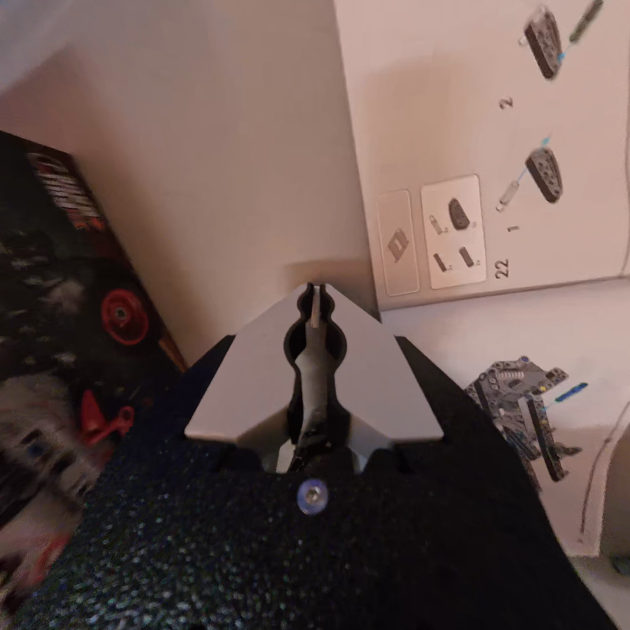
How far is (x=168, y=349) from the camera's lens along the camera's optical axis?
6.74 inches

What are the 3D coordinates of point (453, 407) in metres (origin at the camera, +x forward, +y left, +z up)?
(0.071, -0.037, -0.025)

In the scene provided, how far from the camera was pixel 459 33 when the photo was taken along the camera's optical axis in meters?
0.120

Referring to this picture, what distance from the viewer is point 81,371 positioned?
0.118 metres

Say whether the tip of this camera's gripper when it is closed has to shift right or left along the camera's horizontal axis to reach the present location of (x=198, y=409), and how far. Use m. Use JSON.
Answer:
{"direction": "left", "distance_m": 0.031}

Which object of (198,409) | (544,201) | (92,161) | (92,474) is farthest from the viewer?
(92,161)

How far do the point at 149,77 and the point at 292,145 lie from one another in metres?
0.084

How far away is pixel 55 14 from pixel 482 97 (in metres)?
0.222

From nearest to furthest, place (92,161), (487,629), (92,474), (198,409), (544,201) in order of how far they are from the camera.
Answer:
(487,629) → (198,409) → (92,474) → (544,201) → (92,161)

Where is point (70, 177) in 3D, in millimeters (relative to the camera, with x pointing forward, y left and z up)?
(149, 138, 78)

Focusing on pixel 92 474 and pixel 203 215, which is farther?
pixel 203 215

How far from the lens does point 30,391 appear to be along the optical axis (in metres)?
0.100

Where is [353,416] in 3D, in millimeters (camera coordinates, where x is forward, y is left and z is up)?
(68, -10, -26)

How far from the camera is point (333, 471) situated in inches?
5.87

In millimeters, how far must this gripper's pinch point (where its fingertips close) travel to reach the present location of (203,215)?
80

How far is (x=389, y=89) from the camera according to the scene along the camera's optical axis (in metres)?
0.128

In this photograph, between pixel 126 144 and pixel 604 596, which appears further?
pixel 604 596

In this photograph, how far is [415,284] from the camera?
148 millimetres

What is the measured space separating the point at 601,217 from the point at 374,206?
0.109 meters

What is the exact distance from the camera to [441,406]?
2.82 inches

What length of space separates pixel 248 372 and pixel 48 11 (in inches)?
8.67

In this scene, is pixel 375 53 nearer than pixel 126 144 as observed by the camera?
Yes

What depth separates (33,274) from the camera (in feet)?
0.375

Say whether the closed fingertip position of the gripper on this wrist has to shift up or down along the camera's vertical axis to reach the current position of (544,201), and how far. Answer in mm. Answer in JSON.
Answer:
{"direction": "up", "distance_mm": 42}

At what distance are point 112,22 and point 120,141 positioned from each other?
54 mm

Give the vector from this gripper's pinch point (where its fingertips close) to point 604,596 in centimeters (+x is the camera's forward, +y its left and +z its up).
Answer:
(3.2, -20.2, -21.1)

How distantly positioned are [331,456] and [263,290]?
10.6 cm
